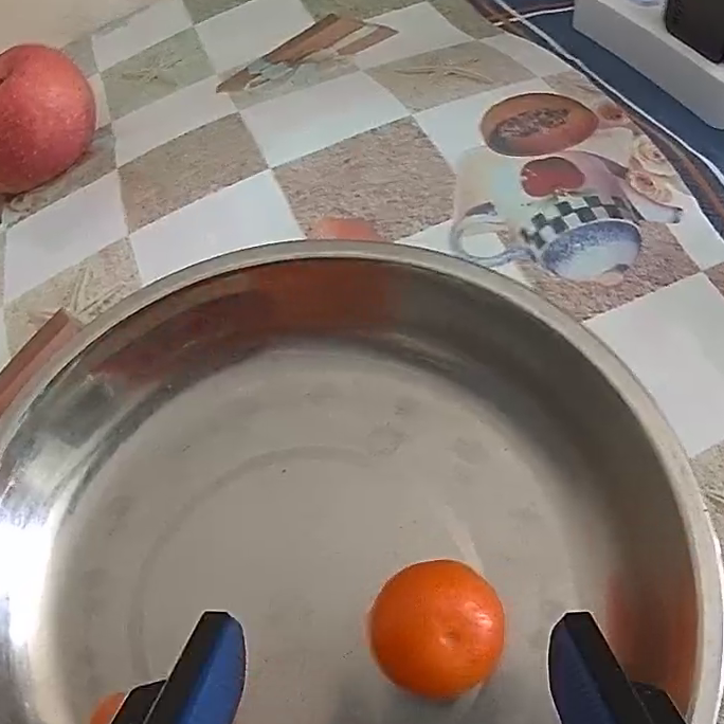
Q1. If the power strip seen at x=620, y=12 gets picked up only if it is not farther from the camera than the small orange seen at x=438, y=622, does the power strip seen at x=620, y=12 get picked up?
A1. no

Q2. Turning the image 90 degrees counterclockwise, in which half would the power strip seen at x=620, y=12 land, bottom or top?
A2. top

Q3. If you swept your eyes down from the top edge of the picture, which of the power strip seen at x=620, y=12 or the small orange seen at x=438, y=622 would you come to first?
A3. the power strip

Q4. Which way, left or right in the camera's view, would the power strip seen at x=620, y=12 move if kicked on the side turned away from the small orange seen at x=438, y=622?
A4. left

